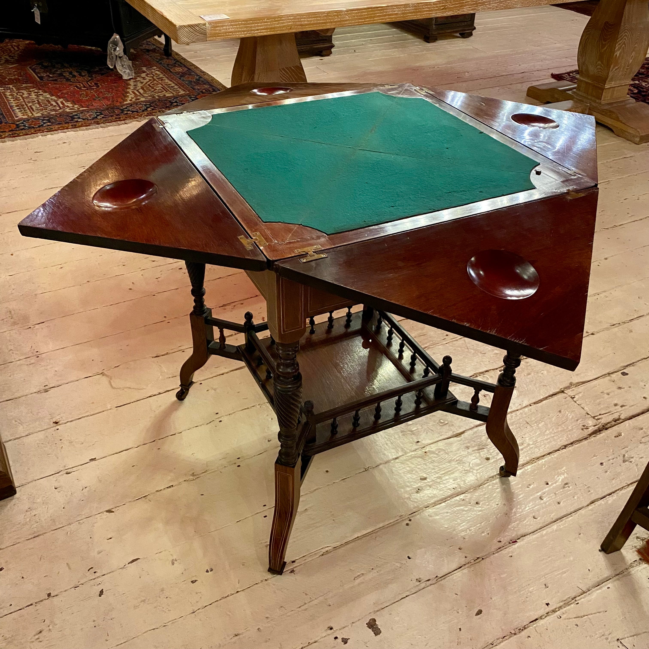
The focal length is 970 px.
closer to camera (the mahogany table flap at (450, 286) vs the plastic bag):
The mahogany table flap
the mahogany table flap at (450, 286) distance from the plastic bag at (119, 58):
2.4 m
